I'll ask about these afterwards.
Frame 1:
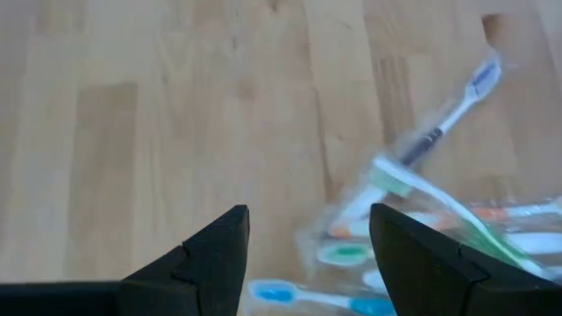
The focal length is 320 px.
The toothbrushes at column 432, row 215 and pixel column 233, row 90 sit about 168 millimetres from each other.
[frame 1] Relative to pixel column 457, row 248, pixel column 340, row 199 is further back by 149 millimetres.
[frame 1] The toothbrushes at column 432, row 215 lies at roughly 206 millimetres from the camera.
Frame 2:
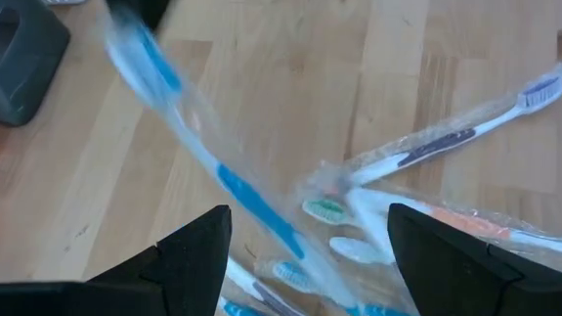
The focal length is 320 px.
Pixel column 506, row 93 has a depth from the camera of 234 millimetres.
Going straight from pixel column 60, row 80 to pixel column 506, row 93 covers 406 millimetres.
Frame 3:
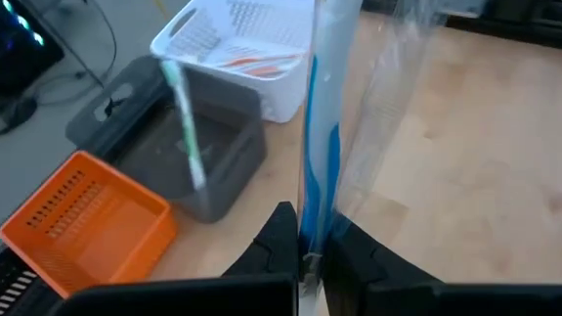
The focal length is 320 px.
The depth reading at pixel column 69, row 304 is 36 millimetres.
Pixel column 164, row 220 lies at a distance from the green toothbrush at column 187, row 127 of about 110 millimetres.
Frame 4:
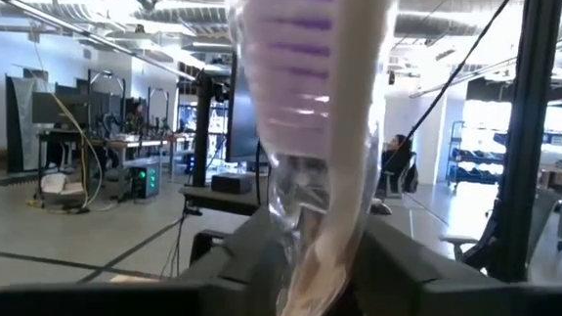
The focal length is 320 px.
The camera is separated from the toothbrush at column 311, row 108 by 76 millimetres.
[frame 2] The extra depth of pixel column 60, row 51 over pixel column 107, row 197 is 56 millimetres.
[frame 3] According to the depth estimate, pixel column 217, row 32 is 482 millimetres from the camera.
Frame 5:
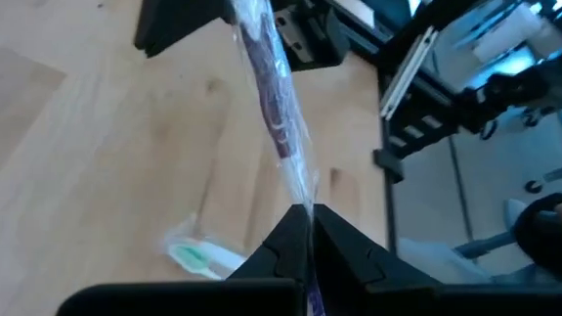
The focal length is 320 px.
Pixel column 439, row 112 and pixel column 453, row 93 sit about 53 millimetres from each other.
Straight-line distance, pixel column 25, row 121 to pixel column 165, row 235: 133 millimetres.
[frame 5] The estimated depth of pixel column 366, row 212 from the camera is 386 millimetres.
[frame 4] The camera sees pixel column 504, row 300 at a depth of 40 millimetres.
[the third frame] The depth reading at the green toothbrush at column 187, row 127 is 357 millimetres.
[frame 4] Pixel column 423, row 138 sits 5112 millimetres from the camera.
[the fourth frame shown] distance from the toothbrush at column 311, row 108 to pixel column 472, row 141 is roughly 5799 millimetres
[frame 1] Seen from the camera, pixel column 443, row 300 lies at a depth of 67 millimetres.
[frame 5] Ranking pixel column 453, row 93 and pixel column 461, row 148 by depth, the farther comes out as pixel column 461, row 148.
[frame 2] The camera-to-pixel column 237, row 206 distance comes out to 246 millimetres.
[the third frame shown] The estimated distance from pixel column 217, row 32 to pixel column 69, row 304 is 497 millimetres.
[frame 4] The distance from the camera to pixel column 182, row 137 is 5318 millimetres.
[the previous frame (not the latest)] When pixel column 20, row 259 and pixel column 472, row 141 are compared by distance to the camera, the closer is pixel column 20, row 259.
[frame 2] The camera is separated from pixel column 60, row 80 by 322 millimetres.
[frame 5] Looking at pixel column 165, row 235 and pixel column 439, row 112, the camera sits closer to pixel column 165, row 235.
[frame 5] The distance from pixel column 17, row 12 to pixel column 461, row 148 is 2678 millimetres.
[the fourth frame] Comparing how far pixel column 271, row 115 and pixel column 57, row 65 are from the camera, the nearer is pixel column 271, row 115.
